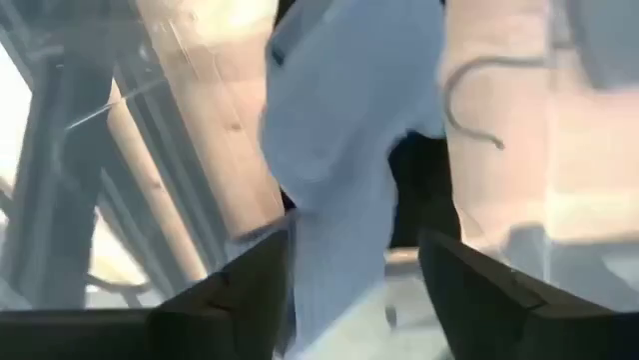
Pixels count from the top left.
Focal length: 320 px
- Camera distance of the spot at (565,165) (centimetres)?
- I'd estimate 22 centimetres.
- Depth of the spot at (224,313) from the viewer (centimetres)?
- Roughly 6 centimetres.
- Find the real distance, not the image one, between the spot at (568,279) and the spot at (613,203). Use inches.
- Approximately 3 inches.
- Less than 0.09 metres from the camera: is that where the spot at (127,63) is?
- Nope
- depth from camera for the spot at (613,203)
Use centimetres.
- About 23 centimetres.
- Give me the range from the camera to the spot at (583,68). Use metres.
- About 0.19 metres from the camera.
